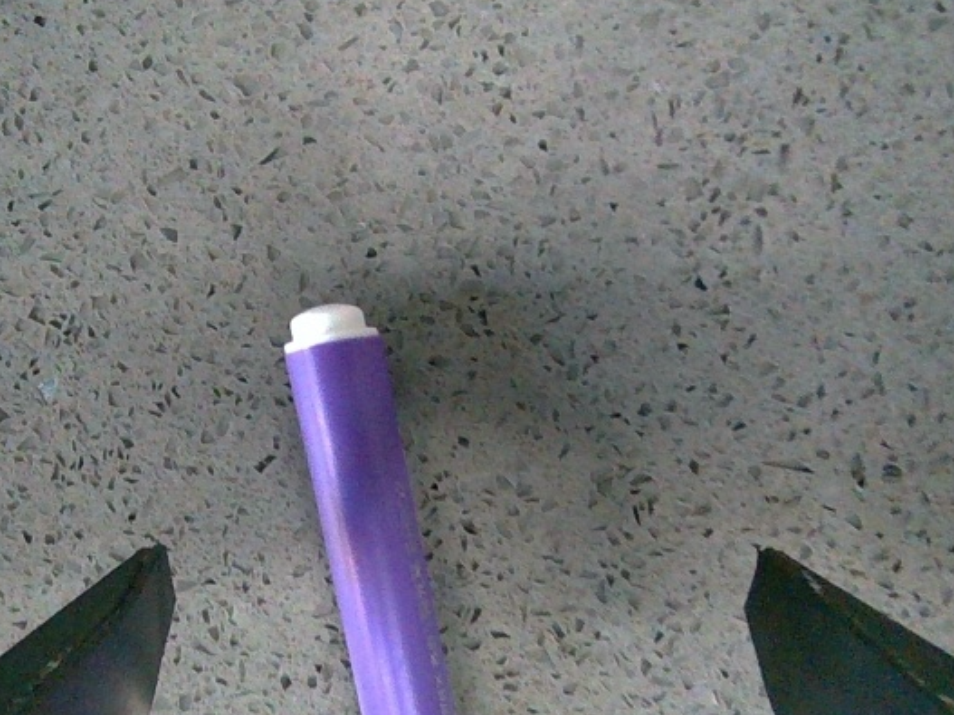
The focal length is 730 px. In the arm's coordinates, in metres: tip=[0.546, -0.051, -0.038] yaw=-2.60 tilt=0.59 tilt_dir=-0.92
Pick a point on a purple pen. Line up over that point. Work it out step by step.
Purple pen: at (337, 359)
Where the gripper would land: (445, 556)
Error right in the picture ≈ -0.018 m
Error up in the picture ≈ 0.032 m
Picture right, in the arm's axes = (cos(yaw), sin(yaw)) = (cos(-2.60), sin(-2.60)) = (-0.857, -0.516)
Picture up, in the arm's axes = (-sin(yaw), cos(yaw)) = (0.516, -0.857)
Move = error right × picture right + error up × picture up = -0.018 × (-0.857, -0.516) + 0.032 × (0.516, -0.857) = (0.032, -0.018) m
Target = tip + move = (0.546, -0.051) + (0.032, -0.018) = (0.578, -0.069) m
Length of the move = √(0.032² + (-0.018)²) = 0.037 m
Lined up to begin with (within 0.02 m)? 0.037 ≥ 0.02, so no
